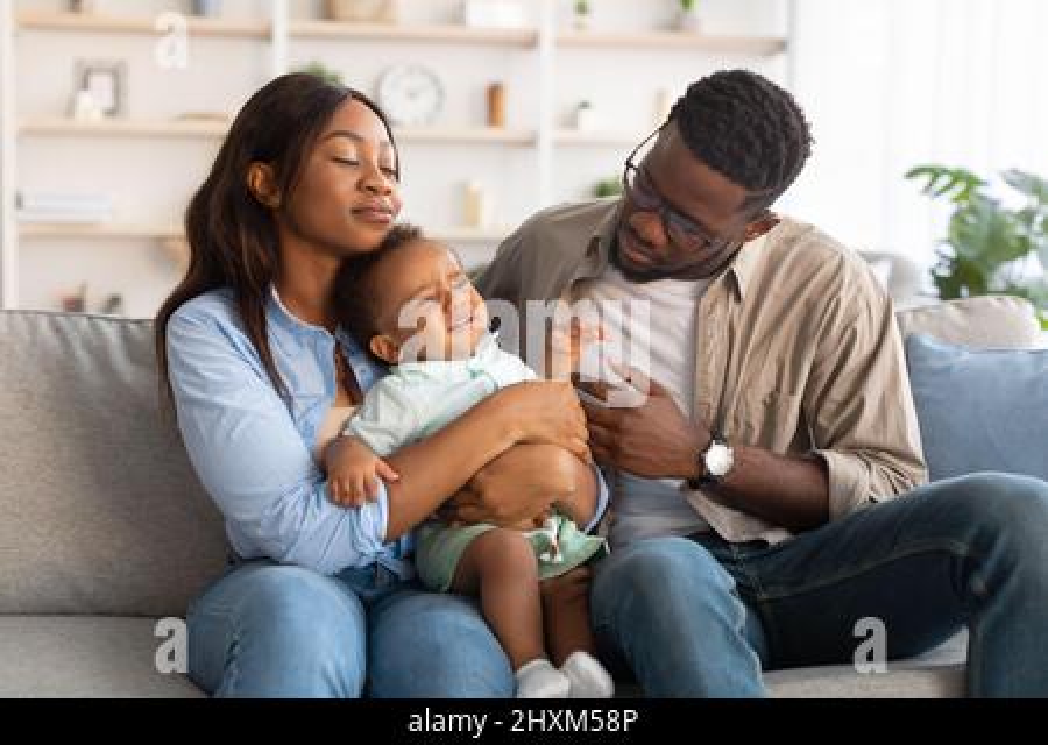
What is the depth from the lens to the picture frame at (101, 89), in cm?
592.2
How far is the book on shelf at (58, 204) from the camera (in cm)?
570.7
